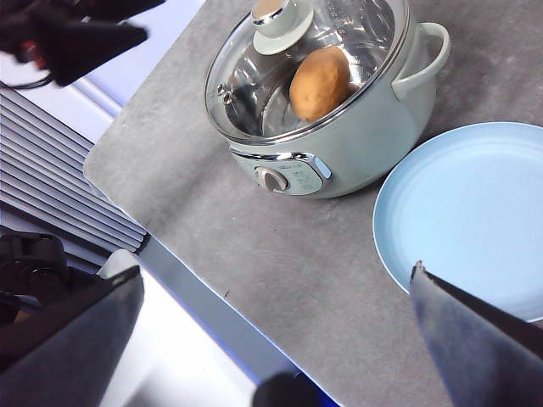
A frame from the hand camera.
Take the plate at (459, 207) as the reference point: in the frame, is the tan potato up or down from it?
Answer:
up
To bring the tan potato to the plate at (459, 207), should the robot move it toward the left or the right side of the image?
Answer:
right
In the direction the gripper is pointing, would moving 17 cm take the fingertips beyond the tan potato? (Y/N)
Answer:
N
